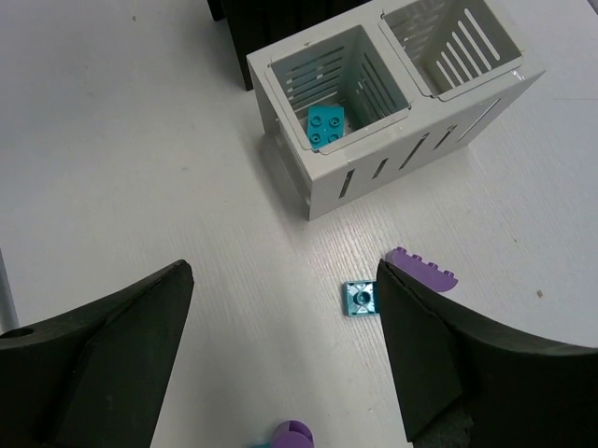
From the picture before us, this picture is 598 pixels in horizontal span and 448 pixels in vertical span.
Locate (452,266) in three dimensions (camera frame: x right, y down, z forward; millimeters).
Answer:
(151, 36, 358)

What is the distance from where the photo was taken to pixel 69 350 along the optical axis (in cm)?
7.1

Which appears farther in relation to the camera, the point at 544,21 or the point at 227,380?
the point at 544,21

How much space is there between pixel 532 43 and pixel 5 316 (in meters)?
0.629

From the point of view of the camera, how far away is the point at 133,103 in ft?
1.316

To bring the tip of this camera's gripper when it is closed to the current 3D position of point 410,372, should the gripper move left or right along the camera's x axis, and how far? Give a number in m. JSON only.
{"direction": "right", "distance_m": 0.039}

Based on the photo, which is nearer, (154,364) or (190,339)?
(154,364)

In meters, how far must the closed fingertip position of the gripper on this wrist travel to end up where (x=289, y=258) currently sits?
0.214

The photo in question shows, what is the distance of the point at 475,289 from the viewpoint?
1.160 feet

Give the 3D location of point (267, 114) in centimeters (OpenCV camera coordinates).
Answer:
(-2.9, -10.5, 33.3)

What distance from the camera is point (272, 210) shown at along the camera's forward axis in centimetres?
37.3

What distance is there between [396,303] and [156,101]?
37.6 cm

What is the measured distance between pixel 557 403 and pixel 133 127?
42.9 centimetres

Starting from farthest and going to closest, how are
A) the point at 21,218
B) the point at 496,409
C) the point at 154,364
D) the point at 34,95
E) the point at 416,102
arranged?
the point at 34,95
the point at 21,218
the point at 416,102
the point at 154,364
the point at 496,409

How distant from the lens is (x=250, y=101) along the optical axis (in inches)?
15.71

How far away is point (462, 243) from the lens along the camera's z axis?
1.191ft

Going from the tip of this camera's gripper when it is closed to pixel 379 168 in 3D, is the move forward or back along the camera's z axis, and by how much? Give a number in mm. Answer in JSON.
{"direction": "forward", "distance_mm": 154}

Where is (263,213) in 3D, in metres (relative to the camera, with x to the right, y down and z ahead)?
(-0.037, -0.017, 0.373)

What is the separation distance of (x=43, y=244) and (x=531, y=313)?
490mm

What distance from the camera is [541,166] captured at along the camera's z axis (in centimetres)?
37.8

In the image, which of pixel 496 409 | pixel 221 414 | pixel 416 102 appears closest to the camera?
pixel 496 409

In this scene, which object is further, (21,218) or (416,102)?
(21,218)

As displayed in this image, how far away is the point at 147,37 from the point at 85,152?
0.497 ft

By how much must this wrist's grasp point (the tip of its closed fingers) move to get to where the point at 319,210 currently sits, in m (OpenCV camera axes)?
(0.025, -0.034, 0.192)

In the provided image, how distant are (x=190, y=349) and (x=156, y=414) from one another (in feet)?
0.802

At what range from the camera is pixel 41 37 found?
0.420m

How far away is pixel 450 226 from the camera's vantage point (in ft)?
1.203
